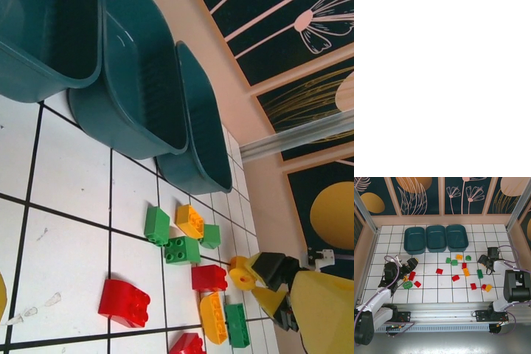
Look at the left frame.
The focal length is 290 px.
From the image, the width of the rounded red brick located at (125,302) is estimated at 3.4 centimeters.
